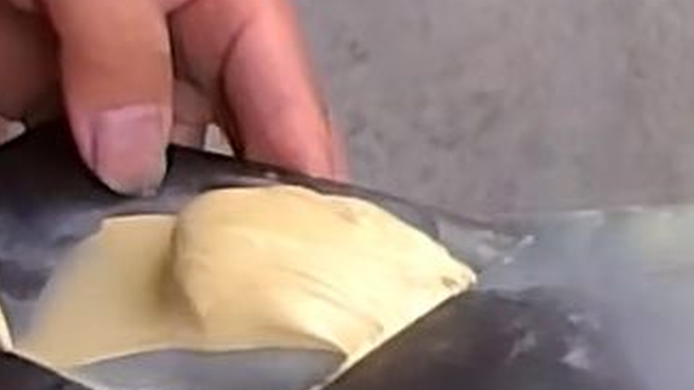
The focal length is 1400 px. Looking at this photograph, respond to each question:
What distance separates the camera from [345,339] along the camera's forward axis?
24.6 cm

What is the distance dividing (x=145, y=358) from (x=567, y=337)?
93 millimetres

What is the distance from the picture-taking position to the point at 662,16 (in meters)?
0.897

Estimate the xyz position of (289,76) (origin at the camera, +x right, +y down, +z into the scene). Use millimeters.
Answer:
(-12, -26, 310)

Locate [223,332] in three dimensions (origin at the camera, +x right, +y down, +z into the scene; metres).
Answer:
(-0.022, 0.025, 0.250)

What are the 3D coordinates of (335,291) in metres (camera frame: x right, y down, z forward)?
(-0.002, 0.017, 0.251)

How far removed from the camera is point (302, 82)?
0.310 metres

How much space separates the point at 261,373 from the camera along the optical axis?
0.799 feet

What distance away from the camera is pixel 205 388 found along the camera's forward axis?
24.3 cm

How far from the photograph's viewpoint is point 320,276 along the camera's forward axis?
0.825 feet

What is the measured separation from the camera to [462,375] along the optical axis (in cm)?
29.4

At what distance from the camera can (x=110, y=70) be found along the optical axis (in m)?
0.291

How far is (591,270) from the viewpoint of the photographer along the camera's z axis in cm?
30.0
